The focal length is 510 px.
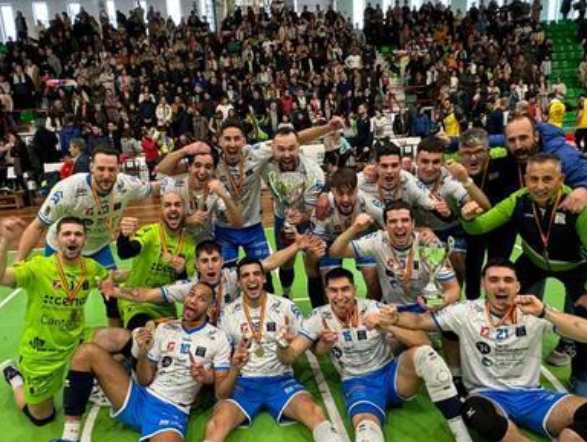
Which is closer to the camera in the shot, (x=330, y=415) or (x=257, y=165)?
(x=330, y=415)

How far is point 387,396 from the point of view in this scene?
15.0 feet

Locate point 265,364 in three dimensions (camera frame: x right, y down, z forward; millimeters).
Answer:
(-256, 1278, 4496)

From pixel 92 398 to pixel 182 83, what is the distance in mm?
17131

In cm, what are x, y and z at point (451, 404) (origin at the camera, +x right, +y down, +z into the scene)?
(120, 141, 392)

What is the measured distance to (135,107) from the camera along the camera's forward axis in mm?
19087

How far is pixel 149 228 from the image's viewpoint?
18.3ft

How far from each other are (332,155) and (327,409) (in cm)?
1256

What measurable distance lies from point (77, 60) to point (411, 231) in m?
21.1

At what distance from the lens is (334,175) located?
220 inches

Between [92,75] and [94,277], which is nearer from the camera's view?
[94,277]

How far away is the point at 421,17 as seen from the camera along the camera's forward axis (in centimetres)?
2640

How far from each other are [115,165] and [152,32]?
20.9 meters

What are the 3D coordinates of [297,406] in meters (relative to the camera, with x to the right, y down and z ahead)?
(0.03, 1.60, 4.37)

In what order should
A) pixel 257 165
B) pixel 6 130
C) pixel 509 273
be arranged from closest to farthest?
pixel 509 273
pixel 257 165
pixel 6 130

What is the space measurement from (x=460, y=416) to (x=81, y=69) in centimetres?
2114

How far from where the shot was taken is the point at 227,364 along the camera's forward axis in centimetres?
439

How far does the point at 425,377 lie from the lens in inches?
157

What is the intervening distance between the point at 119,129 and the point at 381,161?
49.1ft

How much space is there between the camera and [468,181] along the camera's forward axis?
5.48 meters

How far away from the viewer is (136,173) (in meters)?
16.4

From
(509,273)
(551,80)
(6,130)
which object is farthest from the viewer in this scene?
(551,80)

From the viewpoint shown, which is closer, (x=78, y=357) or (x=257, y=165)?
(x=78, y=357)
